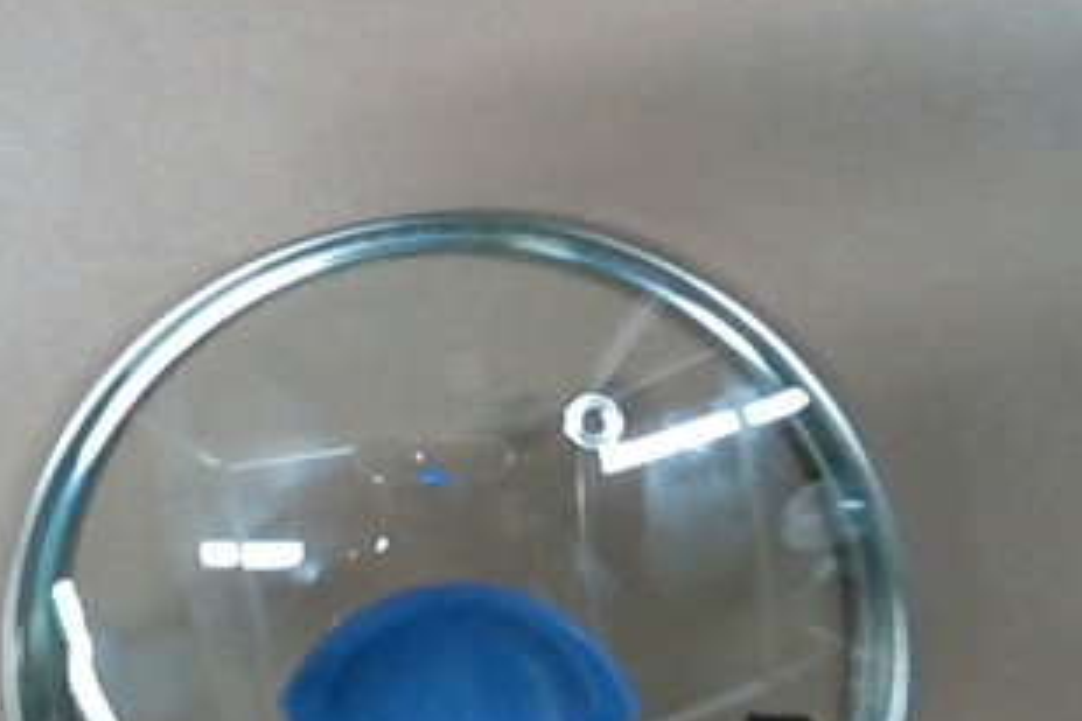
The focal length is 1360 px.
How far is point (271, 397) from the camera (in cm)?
26.1
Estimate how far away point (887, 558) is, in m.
0.263
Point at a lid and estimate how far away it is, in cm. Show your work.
Pixel: (428, 551)
Edges: (8, 644), (905, 644)
Size in pixels = 905 − 8 = 897 px
Actual size ≈ 17.6 cm
Depth = focal length × actual size ÷ size in pixels = 1360 × 17.6 ÷ 897 = 26.7 cm
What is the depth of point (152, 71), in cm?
25.6
